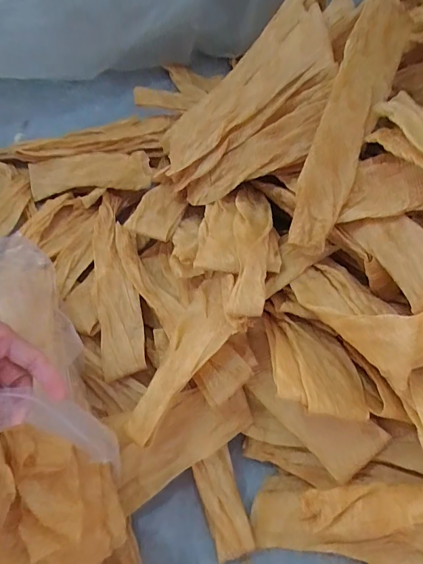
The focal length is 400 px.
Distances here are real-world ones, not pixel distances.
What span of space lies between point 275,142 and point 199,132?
0.506 feet

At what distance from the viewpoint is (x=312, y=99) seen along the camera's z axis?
552 mm

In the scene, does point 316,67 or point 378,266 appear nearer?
point 378,266

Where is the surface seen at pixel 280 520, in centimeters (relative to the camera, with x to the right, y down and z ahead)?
(9.1, 31.4, 51.9)

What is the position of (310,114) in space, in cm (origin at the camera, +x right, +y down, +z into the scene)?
(13.5, -22.9, 55.7)

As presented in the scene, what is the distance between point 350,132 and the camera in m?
0.52

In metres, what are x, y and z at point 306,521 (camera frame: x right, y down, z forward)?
(0.114, 0.289, 0.477)

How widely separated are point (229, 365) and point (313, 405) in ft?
0.43

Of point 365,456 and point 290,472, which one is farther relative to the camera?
point 290,472

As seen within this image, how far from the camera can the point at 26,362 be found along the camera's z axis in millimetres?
307

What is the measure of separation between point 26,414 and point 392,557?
1.525 feet

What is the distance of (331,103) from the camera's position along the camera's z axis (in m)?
0.51

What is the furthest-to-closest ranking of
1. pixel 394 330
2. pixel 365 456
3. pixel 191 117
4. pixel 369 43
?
pixel 191 117, pixel 369 43, pixel 365 456, pixel 394 330

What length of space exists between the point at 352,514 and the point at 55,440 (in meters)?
0.34

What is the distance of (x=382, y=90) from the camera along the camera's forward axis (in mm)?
505

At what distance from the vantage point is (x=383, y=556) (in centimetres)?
48.2

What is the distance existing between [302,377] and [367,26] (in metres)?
0.44

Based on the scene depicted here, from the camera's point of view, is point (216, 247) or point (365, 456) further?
point (216, 247)

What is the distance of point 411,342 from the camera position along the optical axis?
0.36 meters

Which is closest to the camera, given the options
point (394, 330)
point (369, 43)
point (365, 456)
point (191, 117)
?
point (394, 330)

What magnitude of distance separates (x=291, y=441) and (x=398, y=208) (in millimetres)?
325

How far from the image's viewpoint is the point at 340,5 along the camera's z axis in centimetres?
58.5

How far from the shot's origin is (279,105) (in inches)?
23.12
